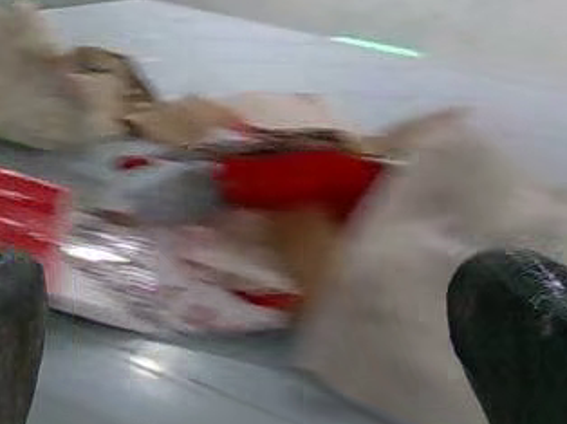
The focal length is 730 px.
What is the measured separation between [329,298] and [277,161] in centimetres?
10.6

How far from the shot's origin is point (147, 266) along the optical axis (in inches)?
10.01

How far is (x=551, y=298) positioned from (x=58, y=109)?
337mm

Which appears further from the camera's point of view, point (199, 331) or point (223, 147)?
point (223, 147)

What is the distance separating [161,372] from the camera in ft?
0.681

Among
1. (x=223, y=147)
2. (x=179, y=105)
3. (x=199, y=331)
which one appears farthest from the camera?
(x=179, y=105)

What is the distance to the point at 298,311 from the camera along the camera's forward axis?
0.245 metres

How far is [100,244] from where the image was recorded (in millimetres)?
264

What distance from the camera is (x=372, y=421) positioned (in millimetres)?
203

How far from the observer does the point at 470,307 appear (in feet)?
0.337

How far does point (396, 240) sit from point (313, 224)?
2.04 inches

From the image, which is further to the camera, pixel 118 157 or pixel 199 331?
pixel 118 157

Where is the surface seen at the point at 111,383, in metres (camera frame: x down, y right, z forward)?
(0.048, -0.048, 0.200)

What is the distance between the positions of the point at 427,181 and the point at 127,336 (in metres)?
0.119

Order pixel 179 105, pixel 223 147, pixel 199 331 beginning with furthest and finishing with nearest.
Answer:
pixel 179 105 → pixel 223 147 → pixel 199 331

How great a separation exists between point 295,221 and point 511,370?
0.680 feet

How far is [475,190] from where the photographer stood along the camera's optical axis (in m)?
0.269

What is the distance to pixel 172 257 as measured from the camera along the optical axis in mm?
265

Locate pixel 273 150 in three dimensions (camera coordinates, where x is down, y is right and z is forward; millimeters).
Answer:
(-27, -5, 323)

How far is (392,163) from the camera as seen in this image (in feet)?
0.969

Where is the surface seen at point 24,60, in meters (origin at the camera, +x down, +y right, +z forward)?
(-0.082, -0.140, 0.383)

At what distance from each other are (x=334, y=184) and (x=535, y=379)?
227 millimetres
